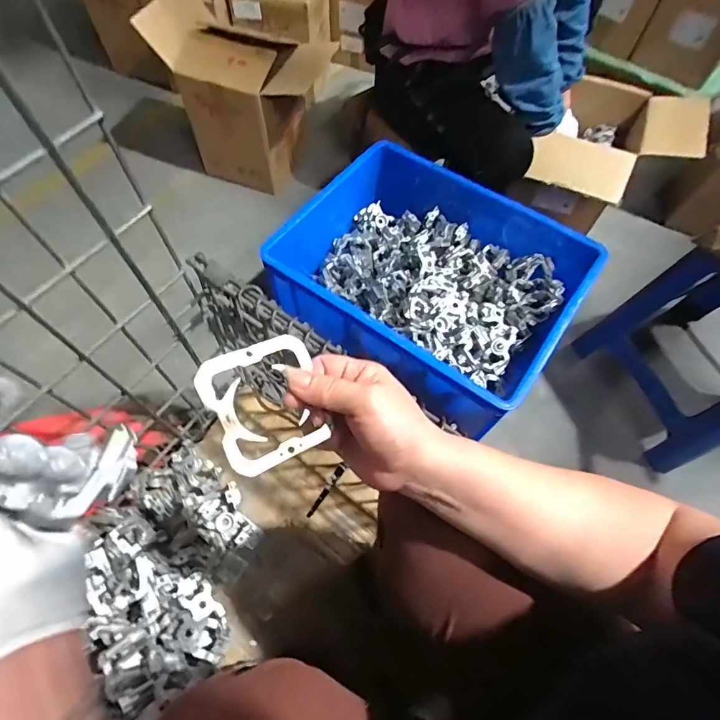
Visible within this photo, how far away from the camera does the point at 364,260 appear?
954 mm

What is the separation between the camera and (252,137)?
3.688 feet

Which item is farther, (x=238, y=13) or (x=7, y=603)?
(x=238, y=13)

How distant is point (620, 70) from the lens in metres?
1.129

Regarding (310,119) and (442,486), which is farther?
(310,119)

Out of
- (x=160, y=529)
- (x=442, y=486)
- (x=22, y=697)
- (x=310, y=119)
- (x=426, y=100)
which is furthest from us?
(x=310, y=119)

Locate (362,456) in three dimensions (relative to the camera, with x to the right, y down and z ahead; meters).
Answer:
(0.002, 0.064, 0.288)

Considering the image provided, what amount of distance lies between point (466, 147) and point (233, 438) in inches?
37.22

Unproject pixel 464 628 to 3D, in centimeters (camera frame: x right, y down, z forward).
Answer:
(8.1, 20.8, 33.7)

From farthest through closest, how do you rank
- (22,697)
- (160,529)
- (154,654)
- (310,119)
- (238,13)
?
(310,119), (238,13), (160,529), (154,654), (22,697)

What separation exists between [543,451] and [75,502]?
0.871 meters

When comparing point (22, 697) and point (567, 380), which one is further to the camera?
point (567, 380)

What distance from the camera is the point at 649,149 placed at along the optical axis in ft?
4.241

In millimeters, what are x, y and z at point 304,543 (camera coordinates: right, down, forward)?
(-91, 301, 714)

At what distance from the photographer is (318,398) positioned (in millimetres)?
277

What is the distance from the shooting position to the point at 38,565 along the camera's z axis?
224mm

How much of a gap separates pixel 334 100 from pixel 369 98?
0.328m

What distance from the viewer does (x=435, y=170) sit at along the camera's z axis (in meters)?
0.971

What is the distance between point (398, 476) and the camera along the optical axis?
0.935 feet

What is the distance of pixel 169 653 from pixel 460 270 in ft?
2.752

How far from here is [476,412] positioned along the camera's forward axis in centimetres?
73.0

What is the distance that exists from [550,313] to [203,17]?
1120mm

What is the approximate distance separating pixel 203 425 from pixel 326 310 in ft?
1.015
